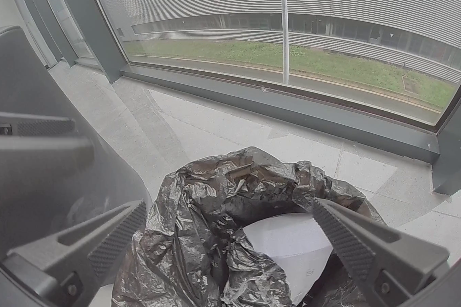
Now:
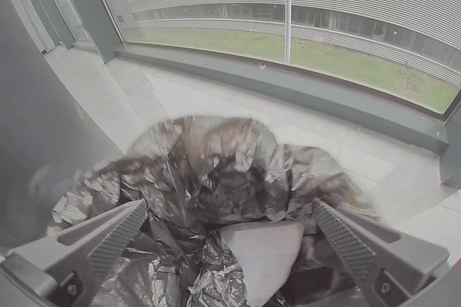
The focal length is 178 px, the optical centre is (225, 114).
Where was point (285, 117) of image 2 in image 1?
[287, 137]
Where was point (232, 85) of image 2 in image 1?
[237, 106]
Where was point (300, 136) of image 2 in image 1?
[301, 153]
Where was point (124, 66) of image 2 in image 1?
[130, 86]
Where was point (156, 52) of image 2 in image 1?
[161, 73]
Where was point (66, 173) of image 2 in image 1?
[98, 202]
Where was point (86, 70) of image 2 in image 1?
[92, 89]
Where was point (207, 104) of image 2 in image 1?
[214, 125]
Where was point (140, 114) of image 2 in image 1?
[151, 135]
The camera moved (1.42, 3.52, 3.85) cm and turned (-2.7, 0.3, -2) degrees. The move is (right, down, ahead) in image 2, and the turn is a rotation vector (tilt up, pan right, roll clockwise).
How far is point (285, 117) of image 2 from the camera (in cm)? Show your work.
In image 1: (287, 137)
Lens distortion: small
Without the rotation = (287, 137) rotated by (2.7, -0.3, 2) degrees = (285, 131)
Shift in y = 131 − 117 = 14 px
Pixels from centre = 131 − 114 = 17 px
Depth = (focal length × move down − pixels from centre × move ahead) ÷ shift = (178 × 3.52 − 17 × 3.85) ÷ 14 = (626.56 − 65.45) ÷ 14 = 561.11 ÷ 14 = 40.1 cm
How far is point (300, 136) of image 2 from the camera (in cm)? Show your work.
In image 1: (301, 153)
Lens distortion: too large to triangulate
Depth by eye ≈ 36.3 cm
